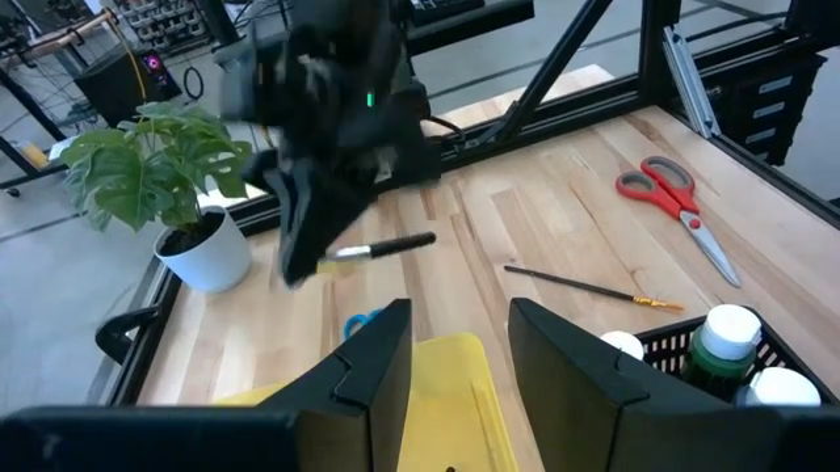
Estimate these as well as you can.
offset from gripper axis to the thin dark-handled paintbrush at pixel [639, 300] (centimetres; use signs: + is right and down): [18.6, 12.8]
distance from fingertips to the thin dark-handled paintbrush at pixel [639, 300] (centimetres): 33.5
